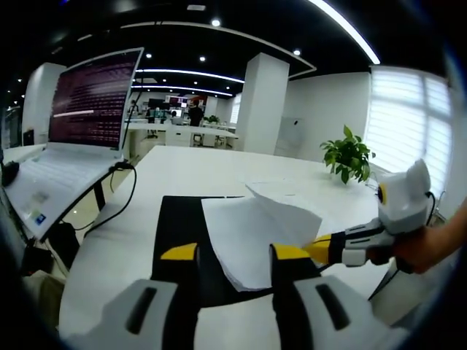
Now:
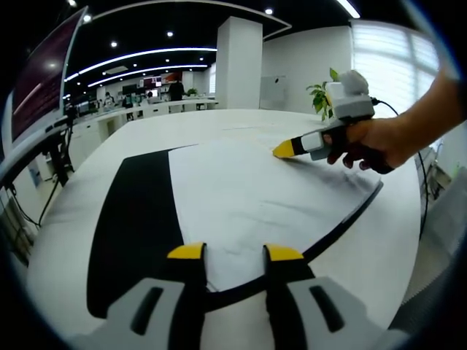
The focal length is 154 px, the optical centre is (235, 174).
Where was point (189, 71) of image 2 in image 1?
[214, 97]
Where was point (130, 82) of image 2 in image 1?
[157, 96]
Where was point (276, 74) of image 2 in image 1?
[296, 115]
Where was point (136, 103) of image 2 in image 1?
[159, 118]
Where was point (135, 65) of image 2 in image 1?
[164, 80]
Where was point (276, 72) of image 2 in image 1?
[296, 114]
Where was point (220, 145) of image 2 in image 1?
[241, 202]
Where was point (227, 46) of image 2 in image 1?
[254, 81]
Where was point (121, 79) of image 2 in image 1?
[148, 89]
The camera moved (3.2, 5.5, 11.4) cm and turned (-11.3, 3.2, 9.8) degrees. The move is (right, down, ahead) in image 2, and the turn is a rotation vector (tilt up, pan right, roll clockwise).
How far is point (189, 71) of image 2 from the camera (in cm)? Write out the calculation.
Same point in image 1: (214, 97)
Lens distortion: too large to triangulate
Depth by eye ≈ 558.0 cm
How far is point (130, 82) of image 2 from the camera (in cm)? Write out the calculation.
Same point in image 1: (157, 96)
Lens distortion: too large to triangulate
Depth by eye ≈ 466.7 cm
